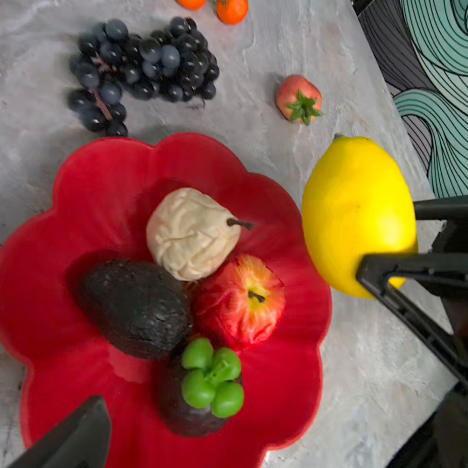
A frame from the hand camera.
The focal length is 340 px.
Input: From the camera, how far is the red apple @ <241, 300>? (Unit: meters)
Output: 0.251 m
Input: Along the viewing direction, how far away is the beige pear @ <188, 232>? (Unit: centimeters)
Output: 24.7 cm
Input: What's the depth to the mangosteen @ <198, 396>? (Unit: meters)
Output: 0.218 m
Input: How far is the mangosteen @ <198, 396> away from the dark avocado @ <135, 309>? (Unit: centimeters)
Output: 6.6 cm
